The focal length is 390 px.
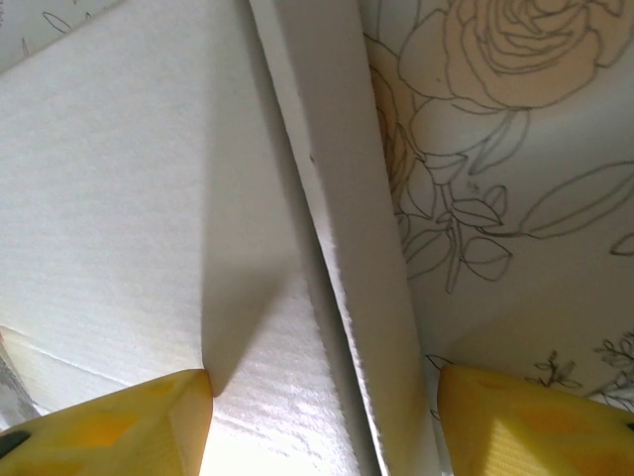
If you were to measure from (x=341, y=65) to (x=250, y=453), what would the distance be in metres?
0.105

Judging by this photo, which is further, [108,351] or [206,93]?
[108,351]

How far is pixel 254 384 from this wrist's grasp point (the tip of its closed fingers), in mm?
18

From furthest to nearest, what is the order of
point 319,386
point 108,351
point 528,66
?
point 108,351 → point 319,386 → point 528,66

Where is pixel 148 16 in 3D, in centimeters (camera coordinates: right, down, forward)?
(-3.0, -3.9, 6.7)

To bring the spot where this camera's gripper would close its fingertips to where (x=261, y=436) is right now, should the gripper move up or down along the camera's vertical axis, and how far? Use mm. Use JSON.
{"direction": "down", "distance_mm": 19}

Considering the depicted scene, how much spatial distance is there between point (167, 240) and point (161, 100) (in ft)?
0.104

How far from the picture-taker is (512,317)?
0.262 feet

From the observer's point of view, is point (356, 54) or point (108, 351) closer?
point (356, 54)

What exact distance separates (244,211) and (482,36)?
51 mm

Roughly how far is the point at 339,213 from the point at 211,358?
0.058 metres

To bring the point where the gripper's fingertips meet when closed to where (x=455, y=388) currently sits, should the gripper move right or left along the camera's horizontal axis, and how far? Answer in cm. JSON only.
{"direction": "right", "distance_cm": 2.8}

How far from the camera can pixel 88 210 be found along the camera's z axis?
0.101 meters

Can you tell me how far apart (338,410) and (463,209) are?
0.162 ft

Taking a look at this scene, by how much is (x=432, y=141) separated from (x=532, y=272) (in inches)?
1.25

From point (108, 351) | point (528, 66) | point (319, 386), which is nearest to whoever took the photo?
point (528, 66)

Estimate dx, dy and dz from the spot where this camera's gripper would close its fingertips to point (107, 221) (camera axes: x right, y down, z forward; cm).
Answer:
(-5.6, -4.0, 0.6)

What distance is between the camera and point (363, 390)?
0.259 ft

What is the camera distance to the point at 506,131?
66 mm

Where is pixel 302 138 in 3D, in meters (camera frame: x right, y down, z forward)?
(-0.003, -0.016, 0.063)

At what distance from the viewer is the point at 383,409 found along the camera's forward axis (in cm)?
8.1

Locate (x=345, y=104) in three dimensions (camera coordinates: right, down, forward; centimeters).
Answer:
(0.4, -2.3, 6.8)

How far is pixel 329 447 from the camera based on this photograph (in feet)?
0.298

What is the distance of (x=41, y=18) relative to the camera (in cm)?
11.6

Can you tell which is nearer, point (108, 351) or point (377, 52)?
point (377, 52)

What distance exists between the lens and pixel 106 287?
0.114 m

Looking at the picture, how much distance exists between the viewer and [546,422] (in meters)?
0.070
